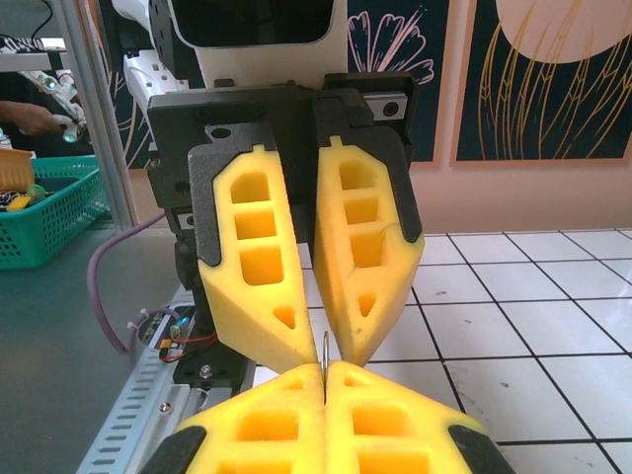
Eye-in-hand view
> Please report the distance between the lens and the spot at pixel 131,241.
(A) 144.6 cm
(B) 69.5 cm
(B)
> Can you tell how far the spot at pixel 565,386 is from the camera?
(A) 37.6 cm
(B) 53.6 cm
(A)
> Distance of the green basket at 44,212 from the lens?
(A) 31.6 cm
(B) 17.0 cm
(C) 58.6 cm
(C)
